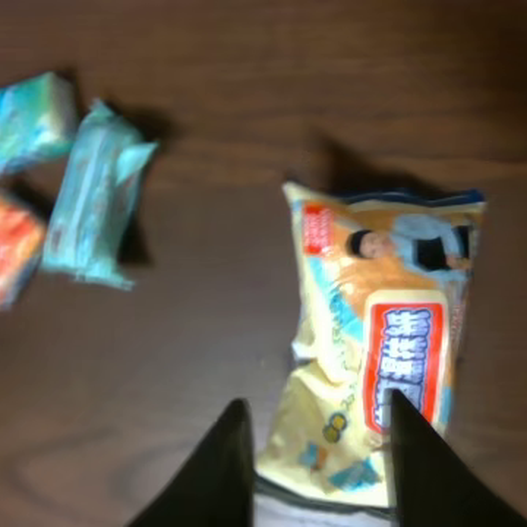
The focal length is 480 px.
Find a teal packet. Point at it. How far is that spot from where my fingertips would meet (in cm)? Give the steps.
Where the fingertips would meet: pixel (304, 435), depth ≈ 9.5 cm
Teal packet: pixel (97, 199), depth ≈ 31.2 cm
Ahead = object depth − fingertip depth = 31.2 − 9.5 = 21.7 cm
Right of the fingertips ≈ -13.7 cm
Down from the fingertips ≈ -7.5 cm
Distance = √(ahead² + right² + down²) = √(21.7² + (-13.7)² + (-7.5)²) = 26.7 cm
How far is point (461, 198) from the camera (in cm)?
31.4
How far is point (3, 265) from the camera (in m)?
0.34
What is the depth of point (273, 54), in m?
0.33
